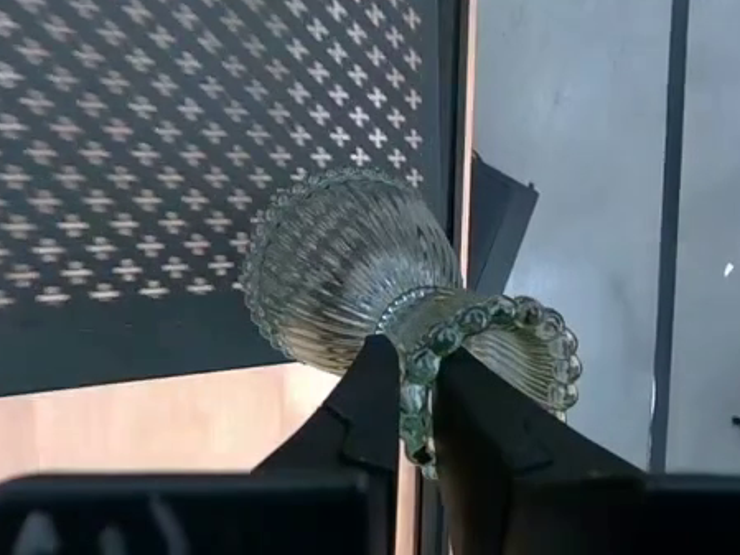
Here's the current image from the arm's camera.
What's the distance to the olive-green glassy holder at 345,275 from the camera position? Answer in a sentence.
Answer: In camera coordinates, the olive-green glassy holder at 345,275 has a depth of 0.15 meters.
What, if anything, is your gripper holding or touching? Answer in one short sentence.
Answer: My gripper is holding a ribbed glass object by its beaded rim.
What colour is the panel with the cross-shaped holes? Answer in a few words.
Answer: Dark grey or black
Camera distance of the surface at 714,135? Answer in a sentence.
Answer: In this image, the depth of the surface at 714,135 is roughly 1.57 meters.
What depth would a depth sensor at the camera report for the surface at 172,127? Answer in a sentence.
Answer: From the look of it, the surface at 172,127 is 0.18 meters from the camera.
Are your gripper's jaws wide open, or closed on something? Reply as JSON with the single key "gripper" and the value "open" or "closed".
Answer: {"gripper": "closed"}
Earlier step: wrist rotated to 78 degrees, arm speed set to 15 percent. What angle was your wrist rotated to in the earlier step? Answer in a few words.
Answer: 78 degrees
